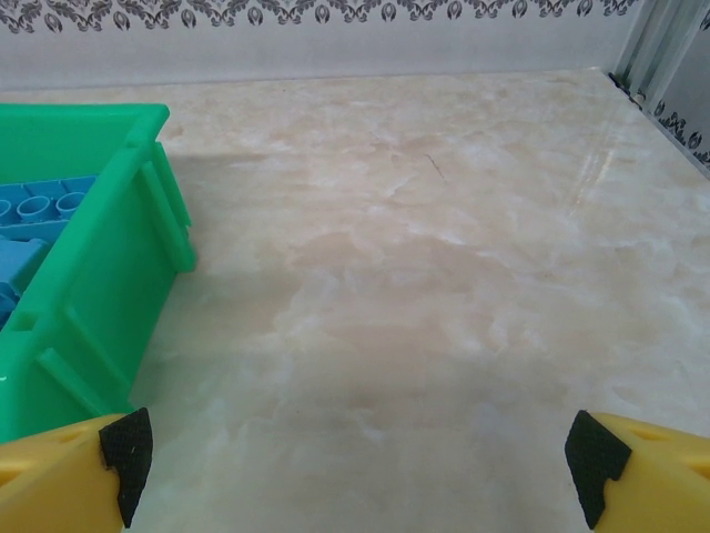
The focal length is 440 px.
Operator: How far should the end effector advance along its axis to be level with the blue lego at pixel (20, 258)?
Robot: ~71 millimetres
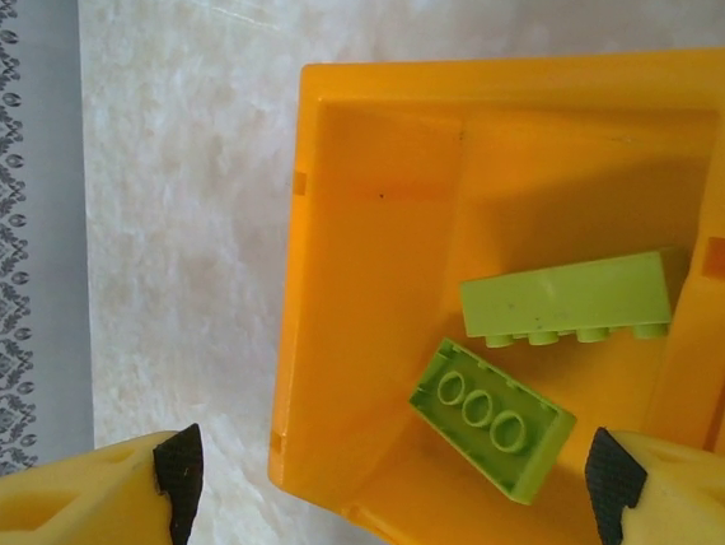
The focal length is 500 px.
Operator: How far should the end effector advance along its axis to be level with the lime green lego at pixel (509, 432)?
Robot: ~63 millimetres
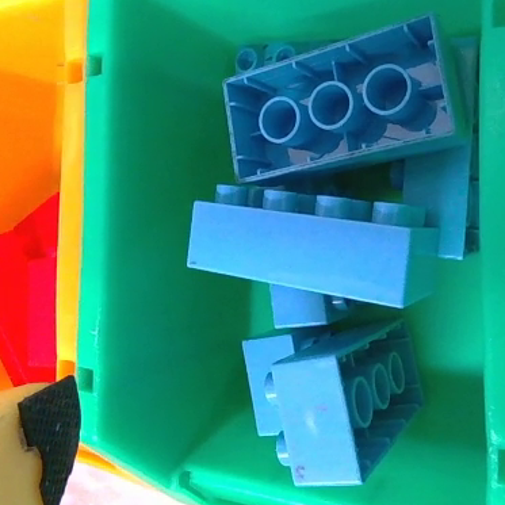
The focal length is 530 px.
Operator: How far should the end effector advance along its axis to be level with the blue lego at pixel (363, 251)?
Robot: ~43 millimetres
